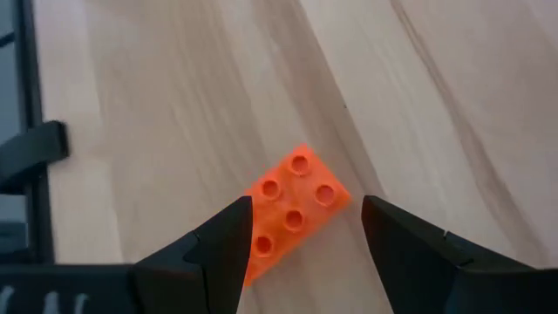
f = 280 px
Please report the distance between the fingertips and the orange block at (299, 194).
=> Around 0.6 cm, I'd say.
